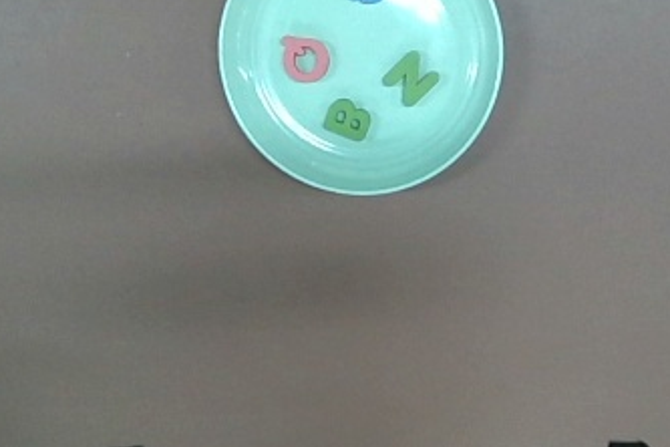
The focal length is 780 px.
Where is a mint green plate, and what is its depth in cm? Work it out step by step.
Position in the image: (359, 31)
Edge pixels: (220, 51), (501, 51)
Size in the image = 501 - 220 = 281 px
Real size ~ 19.7 cm
Depth = focal length * real size / size in the image = 780 * 19.7 / 281 = 54.7 cm
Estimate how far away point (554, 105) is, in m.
0.568
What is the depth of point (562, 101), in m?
0.568
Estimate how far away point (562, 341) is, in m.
0.598
